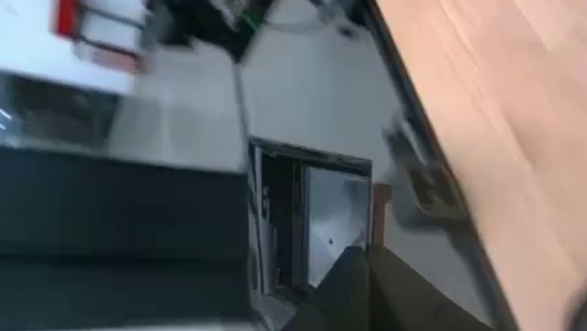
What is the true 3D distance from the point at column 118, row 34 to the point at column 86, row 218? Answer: Just about 264 centimeters.
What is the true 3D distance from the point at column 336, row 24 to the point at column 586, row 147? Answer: Just about 32 centimeters.
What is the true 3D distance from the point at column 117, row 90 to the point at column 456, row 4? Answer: Just about 466 centimeters.
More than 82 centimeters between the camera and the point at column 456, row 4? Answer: no
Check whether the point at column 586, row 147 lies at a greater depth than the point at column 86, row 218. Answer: no
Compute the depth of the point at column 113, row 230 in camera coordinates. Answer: Maybe 230 centimeters.
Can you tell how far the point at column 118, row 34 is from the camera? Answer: 433 centimeters from the camera.
